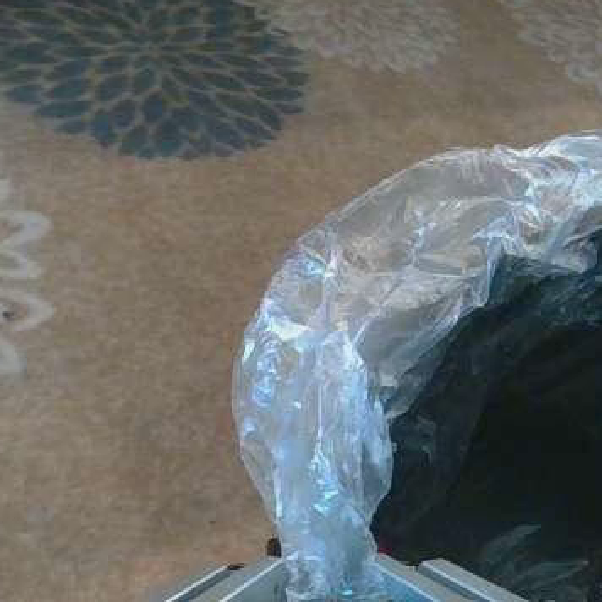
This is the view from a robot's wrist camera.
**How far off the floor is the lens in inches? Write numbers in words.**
nineteen inches

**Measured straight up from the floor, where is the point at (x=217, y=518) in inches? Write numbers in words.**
zero inches

